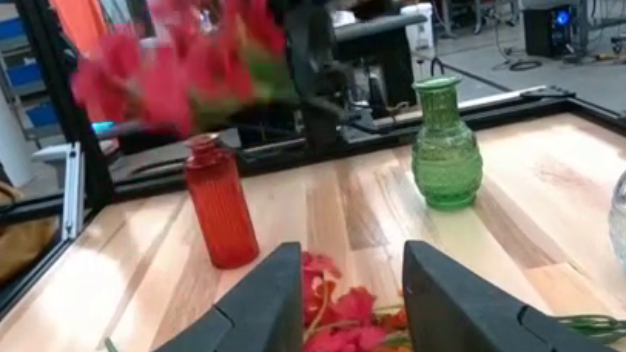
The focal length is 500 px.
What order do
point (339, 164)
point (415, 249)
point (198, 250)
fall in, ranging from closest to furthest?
point (415, 249) < point (198, 250) < point (339, 164)

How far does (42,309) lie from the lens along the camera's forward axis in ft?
1.649

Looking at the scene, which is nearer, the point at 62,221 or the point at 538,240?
the point at 538,240

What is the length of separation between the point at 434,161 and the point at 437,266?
43.2cm

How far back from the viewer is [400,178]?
637mm

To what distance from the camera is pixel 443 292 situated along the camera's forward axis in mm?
80

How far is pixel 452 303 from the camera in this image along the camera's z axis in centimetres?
7.6

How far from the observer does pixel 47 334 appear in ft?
1.498

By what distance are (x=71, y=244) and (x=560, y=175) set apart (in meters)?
0.611

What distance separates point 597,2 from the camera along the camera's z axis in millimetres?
4814

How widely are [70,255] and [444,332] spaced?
639 mm

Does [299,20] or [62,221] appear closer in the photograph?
[299,20]

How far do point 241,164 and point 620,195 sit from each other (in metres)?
0.525

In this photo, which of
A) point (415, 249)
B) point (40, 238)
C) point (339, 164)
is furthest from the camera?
point (40, 238)

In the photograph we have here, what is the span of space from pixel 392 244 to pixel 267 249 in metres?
0.134

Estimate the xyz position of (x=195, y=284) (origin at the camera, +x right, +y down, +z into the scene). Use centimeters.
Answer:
(-11.7, 10.8, 48.9)

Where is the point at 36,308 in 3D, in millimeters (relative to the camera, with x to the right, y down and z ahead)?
(-288, 137, 509)

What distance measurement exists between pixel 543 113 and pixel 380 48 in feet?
1.602

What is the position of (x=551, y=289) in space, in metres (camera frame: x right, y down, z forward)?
(0.178, 0.085, 0.372)

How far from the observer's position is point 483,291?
0.079 meters

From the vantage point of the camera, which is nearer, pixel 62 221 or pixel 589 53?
pixel 62 221

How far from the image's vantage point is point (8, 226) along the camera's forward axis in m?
0.799

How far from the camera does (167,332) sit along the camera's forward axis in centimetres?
42.2
